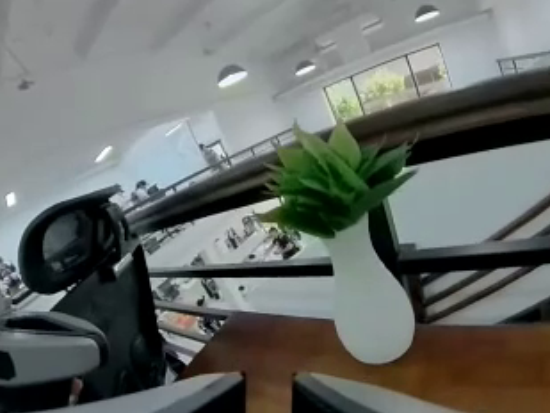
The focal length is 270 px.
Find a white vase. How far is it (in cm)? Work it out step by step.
Position in the image: (374, 317)
Opposite edges: (332, 311), (396, 279)
Span in pixels = sqrt((396 - 332)^2 + (311 - 279)^2) = 72 px
Actual span: about 8.7 cm
Depth = focal length * actual span / span in pixels = 270 * 8.7 / 72 = 32.6 cm
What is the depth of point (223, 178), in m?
0.51
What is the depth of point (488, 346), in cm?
26.7
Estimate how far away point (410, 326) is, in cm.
31.0
